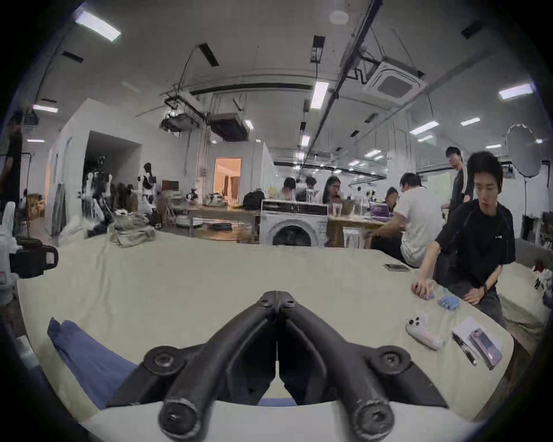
[request] Estimate depth: the point at <160, 185>. Measure in metres. Leave out the unit.
[reply] 4.53
[request] the depth at the point at <195, 91> in metres? Leave out the unit.
[reply] 3.17
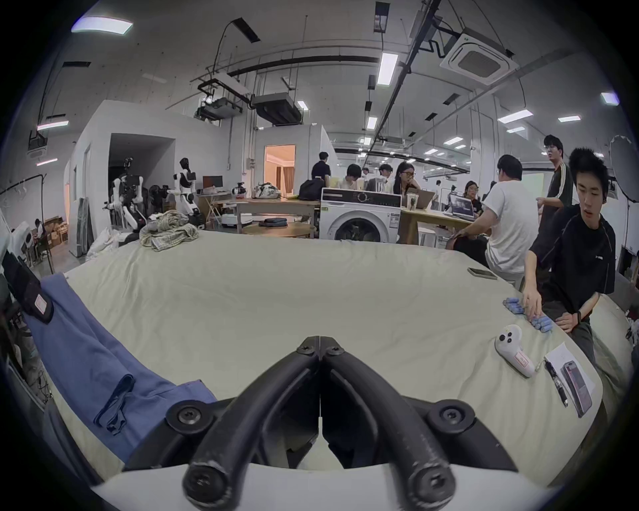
[request] Estimate depth: the point at <217, 128>. Measure in metres. Leave out the unit.
[reply] 4.65
[request] the depth at the point at <228, 213> in metres? Leave out the unit.
[reply] 3.74
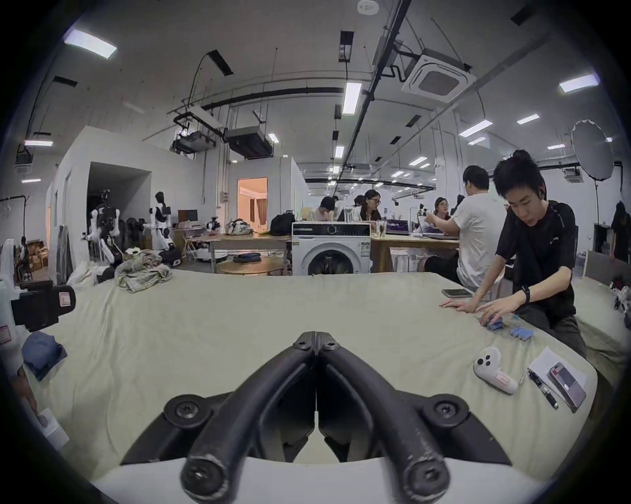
[request] Estimate depth: the point at <419, 217>. Measure in metres. Leave out the unit.
[reply] 1.58
[request] the depth at the point at <202, 179> in metres? Leave out the unit.
[reply] 5.27
